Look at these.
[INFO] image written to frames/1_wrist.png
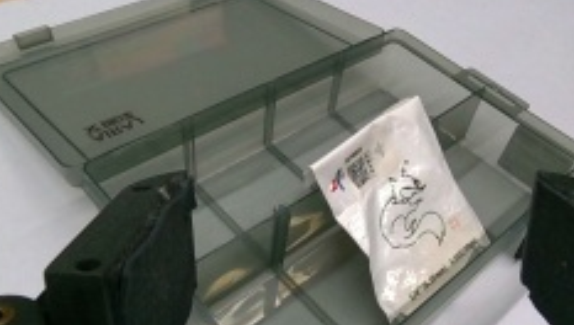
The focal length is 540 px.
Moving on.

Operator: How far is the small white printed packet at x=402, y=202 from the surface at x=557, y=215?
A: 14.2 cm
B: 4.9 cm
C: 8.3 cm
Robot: A
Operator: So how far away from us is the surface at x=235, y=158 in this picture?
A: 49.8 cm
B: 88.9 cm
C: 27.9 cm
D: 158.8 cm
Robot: C
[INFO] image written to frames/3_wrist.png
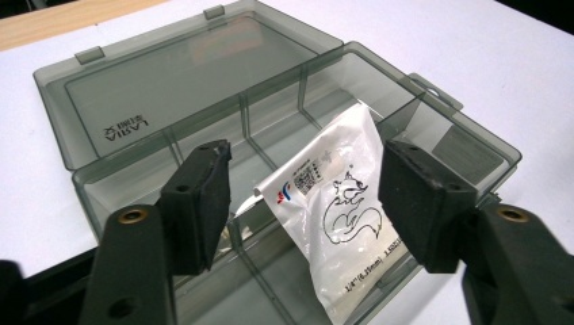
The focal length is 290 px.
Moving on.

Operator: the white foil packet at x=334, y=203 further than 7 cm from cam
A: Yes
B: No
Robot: A
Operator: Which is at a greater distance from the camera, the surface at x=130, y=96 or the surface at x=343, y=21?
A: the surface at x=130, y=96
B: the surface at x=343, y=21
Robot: B
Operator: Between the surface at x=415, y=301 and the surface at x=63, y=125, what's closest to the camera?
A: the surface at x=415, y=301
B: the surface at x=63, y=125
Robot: A
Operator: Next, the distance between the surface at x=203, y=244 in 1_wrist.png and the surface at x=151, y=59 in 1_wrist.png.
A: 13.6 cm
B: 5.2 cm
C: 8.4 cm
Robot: A
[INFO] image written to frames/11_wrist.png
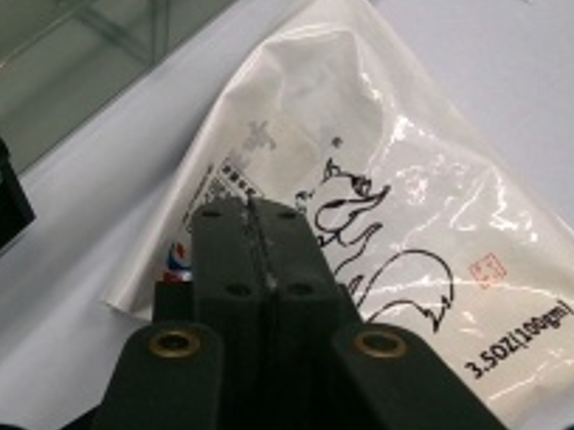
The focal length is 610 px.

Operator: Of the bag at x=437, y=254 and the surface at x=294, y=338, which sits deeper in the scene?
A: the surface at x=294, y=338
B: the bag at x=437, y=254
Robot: B
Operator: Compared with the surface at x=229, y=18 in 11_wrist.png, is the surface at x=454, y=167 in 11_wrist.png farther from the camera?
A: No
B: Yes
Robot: A
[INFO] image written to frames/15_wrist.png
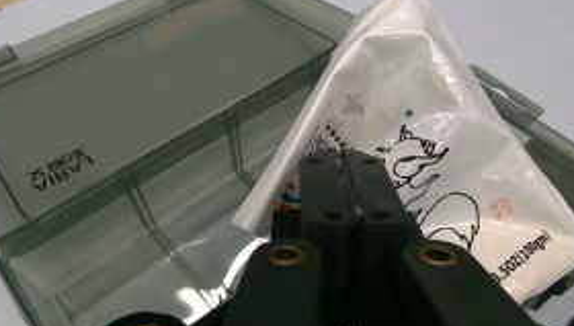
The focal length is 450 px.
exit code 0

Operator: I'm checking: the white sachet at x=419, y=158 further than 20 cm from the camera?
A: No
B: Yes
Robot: A
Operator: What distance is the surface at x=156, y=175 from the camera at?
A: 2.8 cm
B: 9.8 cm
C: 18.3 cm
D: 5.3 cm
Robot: C
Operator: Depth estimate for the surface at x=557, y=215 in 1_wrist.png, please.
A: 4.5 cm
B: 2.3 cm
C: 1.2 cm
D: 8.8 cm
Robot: D
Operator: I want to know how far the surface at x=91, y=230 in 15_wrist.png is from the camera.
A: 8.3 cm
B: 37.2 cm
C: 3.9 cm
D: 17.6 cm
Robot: D
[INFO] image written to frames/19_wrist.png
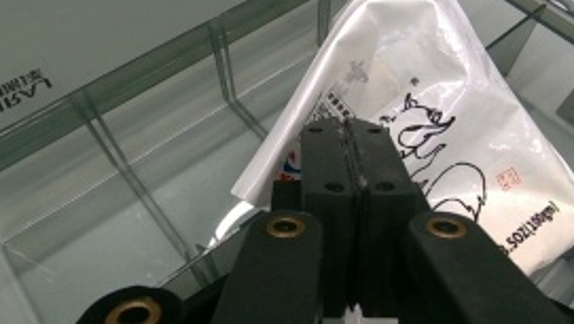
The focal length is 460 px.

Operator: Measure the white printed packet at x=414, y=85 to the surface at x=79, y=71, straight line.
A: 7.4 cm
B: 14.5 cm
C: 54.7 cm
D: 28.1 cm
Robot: B
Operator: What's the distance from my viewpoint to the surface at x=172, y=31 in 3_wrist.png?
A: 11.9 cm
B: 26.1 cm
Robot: B
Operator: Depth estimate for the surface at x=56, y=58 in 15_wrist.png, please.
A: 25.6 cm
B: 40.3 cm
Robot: A
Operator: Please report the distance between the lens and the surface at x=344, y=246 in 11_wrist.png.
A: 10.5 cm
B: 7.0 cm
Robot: A
